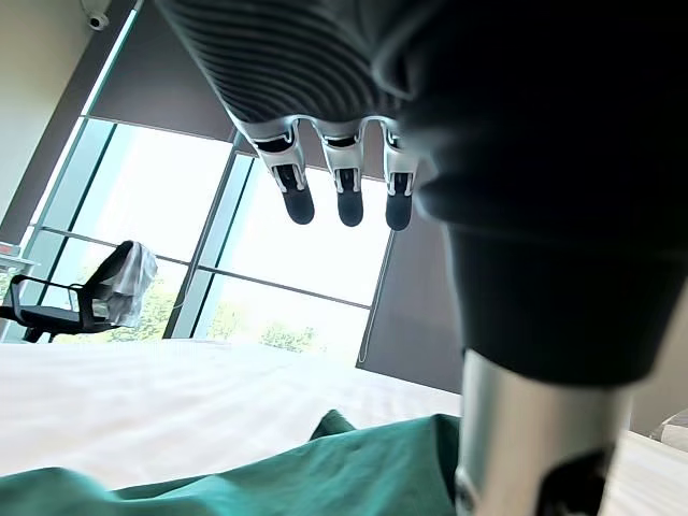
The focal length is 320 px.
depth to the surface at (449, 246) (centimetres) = 6.7
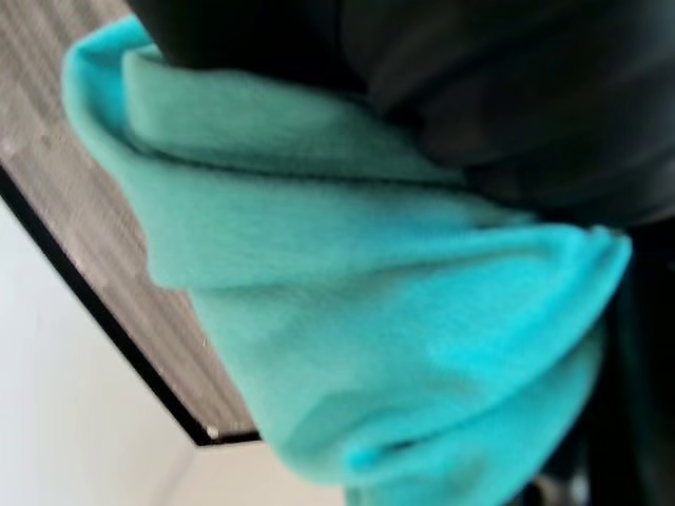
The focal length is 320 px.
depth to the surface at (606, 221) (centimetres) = 7.1
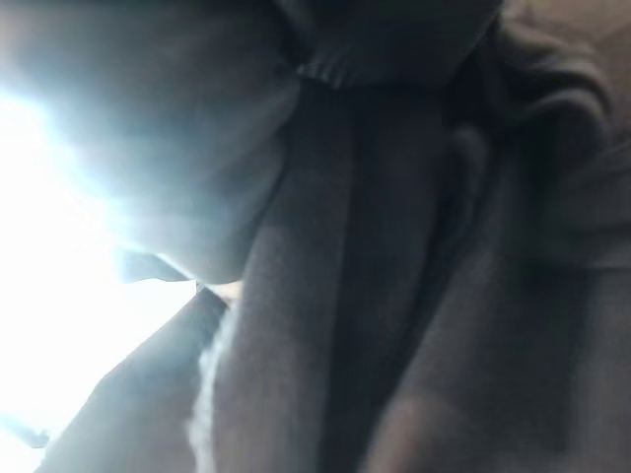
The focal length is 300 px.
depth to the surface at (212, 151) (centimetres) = 5.6
